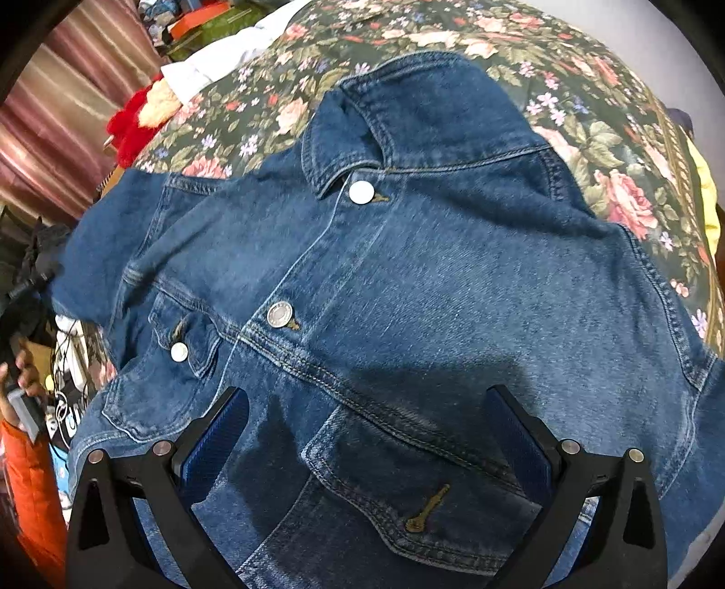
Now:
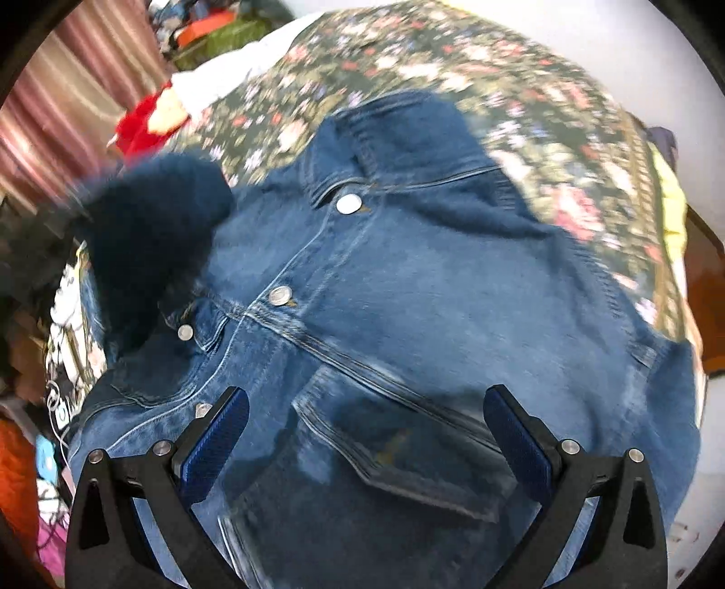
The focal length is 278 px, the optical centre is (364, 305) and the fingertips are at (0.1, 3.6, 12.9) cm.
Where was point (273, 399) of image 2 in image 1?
[277, 444]
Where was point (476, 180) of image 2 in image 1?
[522, 162]
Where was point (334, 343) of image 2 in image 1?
[348, 377]
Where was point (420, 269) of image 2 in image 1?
[452, 276]
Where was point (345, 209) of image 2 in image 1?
[357, 198]
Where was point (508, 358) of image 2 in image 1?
[559, 388]
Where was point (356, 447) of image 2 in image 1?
[381, 510]
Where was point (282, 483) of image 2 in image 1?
[293, 545]
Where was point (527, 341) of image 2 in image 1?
[582, 366]
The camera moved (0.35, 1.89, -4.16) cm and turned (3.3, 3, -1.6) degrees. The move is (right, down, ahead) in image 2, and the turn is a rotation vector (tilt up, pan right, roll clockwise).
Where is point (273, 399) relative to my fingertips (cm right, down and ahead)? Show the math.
Same point in image 1: (277, 444)
Lens distortion: too large to triangulate
Estimated depth ≈ 15.7 cm
Right of the camera ≈ -5.6 cm
Down from the camera ≈ 5.7 cm
From the fingertips = (right, down, depth) - fingertips = (-5.6, 5.7, 15.7) - (0.1, 3.6, 12.9) = (-5.7, 2.1, 2.8) cm
Between the fingers? no
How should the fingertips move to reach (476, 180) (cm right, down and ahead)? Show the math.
Same point in image 1: (522, 162)
Lens distortion: too large to triangulate
Estimated depth ≈ 17.2 cm
Right of the camera ≈ 8.0 cm
Down from the camera ≈ -9.0 cm
From the fingertips = (right, down, depth) - fingertips = (8.0, -9.0, 17.2) - (0.1, 3.6, 12.9) = (7.9, -12.6, 4.3) cm
Between the fingers? no
